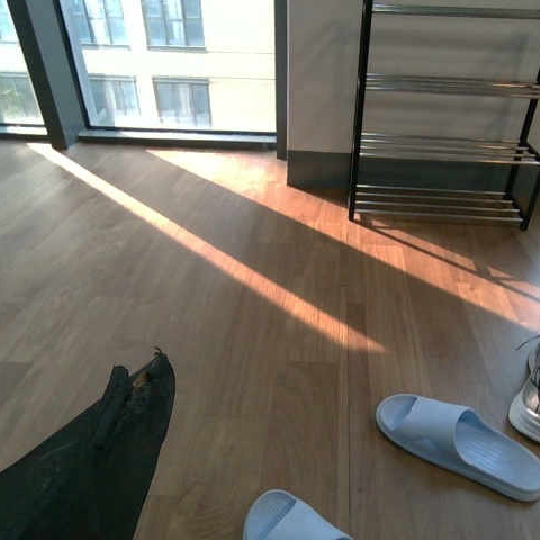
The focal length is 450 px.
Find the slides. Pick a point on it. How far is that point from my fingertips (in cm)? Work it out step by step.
Where the fingertips would meet: pixel (351, 371), depth ≈ 10.2 cm
Slides: pixel (460, 444), depth ≈ 62.9 cm
Ahead = object depth - fingertip depth = 62.9 - 10.2 = 52.7 cm
Right of the fingertips ≈ 20.0 cm
Down from the fingertips ≈ 21.6 cm
Distance = √(ahead² + right² + down²) = √(52.7² + 20.0² + 21.6²) = 60.4 cm
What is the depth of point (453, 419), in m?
0.627
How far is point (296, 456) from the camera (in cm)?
64.2
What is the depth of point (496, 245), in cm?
115.2
